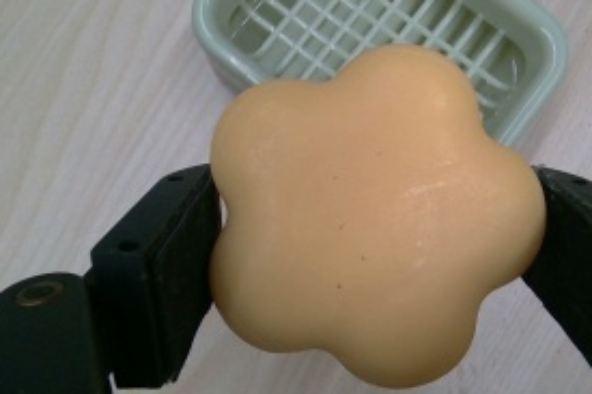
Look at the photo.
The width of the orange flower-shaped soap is 5.8 cm.
